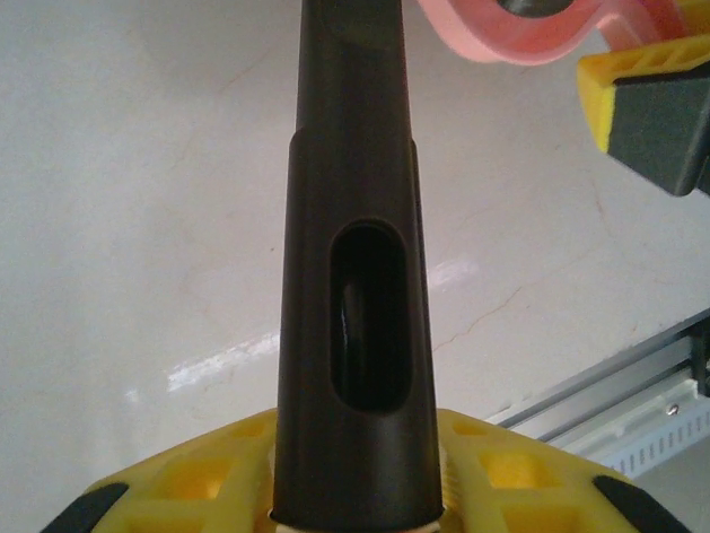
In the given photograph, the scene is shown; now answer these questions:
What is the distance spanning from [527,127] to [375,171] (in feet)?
0.75

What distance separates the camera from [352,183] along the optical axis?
73mm

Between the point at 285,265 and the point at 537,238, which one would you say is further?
the point at 537,238

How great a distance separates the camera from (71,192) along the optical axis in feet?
0.65

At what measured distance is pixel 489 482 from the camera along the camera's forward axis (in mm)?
65

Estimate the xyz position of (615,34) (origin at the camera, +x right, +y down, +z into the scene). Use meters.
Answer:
(0.104, -0.092, 0.175)

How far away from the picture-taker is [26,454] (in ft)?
0.71

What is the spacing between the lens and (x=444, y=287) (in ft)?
0.90

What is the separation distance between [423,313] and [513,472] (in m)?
0.03

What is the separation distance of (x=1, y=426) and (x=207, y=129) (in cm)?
17.4

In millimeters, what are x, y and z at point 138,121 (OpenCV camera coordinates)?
(-99, -66, 201)

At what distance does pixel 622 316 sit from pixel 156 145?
0.33 metres

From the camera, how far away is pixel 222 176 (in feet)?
0.72

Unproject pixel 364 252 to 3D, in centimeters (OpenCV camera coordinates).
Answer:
(0.2, -0.2, 7.7)

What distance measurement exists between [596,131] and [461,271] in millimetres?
114

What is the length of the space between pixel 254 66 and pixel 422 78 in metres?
0.09

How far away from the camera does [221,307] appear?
0.765 feet

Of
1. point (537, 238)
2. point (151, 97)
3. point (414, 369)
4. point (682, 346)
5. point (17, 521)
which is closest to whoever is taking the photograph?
point (414, 369)

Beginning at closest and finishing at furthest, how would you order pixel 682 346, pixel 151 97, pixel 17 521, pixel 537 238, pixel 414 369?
pixel 414 369 < pixel 151 97 < pixel 17 521 < pixel 537 238 < pixel 682 346

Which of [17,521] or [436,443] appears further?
[17,521]

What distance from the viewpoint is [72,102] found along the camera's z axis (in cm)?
19.2

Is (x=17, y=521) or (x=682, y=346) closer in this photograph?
(x=17, y=521)

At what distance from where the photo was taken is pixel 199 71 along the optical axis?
0.20 meters
